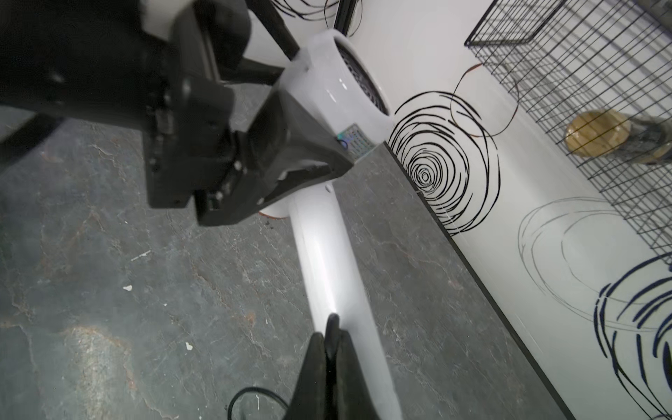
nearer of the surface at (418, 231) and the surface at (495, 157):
The surface at (495, 157).
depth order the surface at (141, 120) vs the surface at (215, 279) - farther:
The surface at (215, 279).
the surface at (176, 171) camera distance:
0.08m.
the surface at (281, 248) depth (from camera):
0.42m.
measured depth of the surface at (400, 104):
0.58m.
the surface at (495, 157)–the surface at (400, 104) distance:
0.25m.
